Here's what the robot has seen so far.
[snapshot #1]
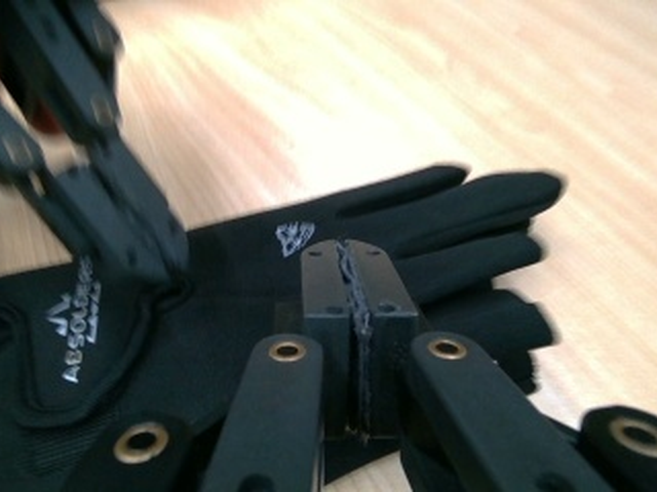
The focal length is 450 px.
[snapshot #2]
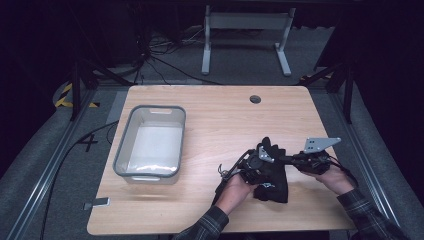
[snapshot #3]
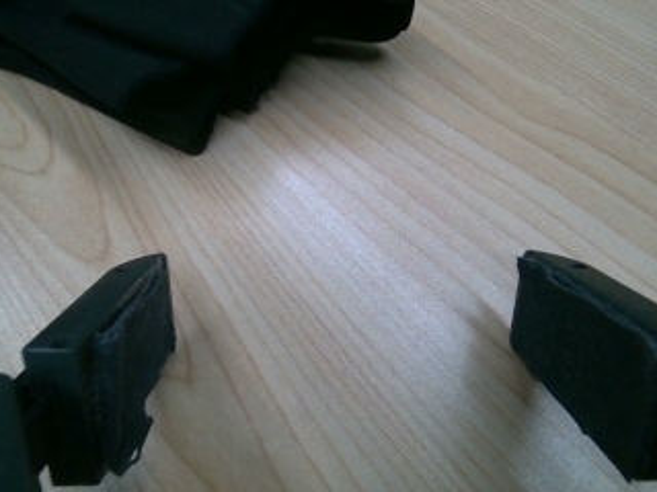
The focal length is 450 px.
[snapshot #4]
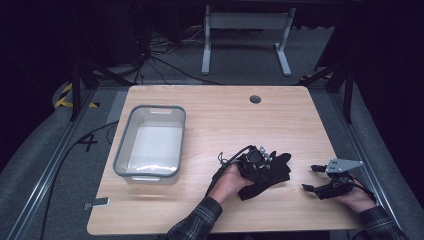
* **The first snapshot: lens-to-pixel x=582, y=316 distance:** 17.9 centimeters.
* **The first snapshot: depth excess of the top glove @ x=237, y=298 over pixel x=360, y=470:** 3.5 centimeters.
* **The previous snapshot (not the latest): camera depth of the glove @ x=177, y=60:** 12.3 centimeters.
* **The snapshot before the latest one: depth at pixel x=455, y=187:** 12.7 centimeters.
